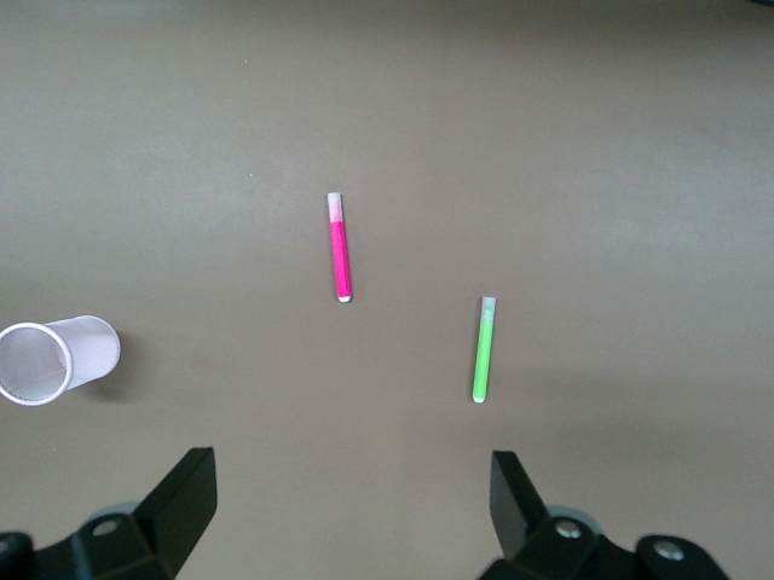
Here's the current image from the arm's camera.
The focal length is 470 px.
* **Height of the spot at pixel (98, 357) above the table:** 52 millimeters
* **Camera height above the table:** 579 millimeters
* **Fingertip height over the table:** 421 millimeters
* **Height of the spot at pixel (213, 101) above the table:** 0 millimeters
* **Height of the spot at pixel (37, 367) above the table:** 58 millimeters
